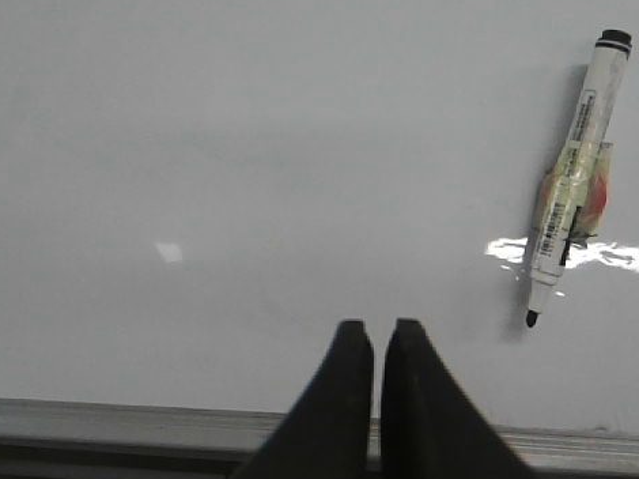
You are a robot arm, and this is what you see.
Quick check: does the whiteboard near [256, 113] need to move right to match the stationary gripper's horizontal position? Yes
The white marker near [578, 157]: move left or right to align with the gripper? left
